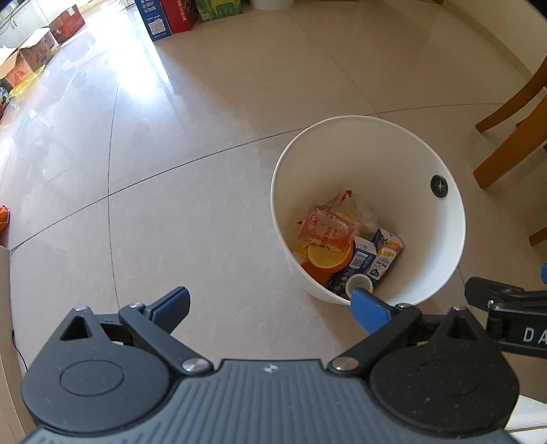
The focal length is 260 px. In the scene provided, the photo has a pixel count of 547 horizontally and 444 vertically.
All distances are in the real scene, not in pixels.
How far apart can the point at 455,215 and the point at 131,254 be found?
62.9cm

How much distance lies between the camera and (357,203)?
45.5 centimetres

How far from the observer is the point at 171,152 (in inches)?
24.41

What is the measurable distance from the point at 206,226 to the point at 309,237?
0.798 ft

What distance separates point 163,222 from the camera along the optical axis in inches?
21.83

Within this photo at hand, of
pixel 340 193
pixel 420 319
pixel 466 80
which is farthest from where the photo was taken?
pixel 466 80

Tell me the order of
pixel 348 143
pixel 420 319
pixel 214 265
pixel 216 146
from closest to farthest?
pixel 420 319 → pixel 348 143 → pixel 214 265 → pixel 216 146

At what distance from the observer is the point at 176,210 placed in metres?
0.561

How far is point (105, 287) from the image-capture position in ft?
1.681

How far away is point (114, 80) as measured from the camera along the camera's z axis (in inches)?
31.00

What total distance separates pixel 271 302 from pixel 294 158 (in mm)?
292

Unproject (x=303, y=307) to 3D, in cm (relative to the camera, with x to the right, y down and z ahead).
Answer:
(6.1, 14.9, 47.6)

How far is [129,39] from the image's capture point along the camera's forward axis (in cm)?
93.1

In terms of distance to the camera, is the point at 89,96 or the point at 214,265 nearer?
the point at 214,265

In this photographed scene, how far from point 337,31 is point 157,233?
1.016 metres

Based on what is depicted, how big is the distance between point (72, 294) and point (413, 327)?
2.422ft

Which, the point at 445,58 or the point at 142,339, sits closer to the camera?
the point at 142,339

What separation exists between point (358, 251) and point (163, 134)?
23.49 inches

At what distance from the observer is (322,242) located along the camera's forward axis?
406mm

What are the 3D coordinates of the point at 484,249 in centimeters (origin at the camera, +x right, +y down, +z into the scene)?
(54.9, 4.9, 48.6)

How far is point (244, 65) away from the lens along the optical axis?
2.377 feet

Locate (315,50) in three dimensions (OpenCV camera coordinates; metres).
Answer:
(0.158, -0.644, 0.740)

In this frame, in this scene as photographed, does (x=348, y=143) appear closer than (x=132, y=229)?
Yes
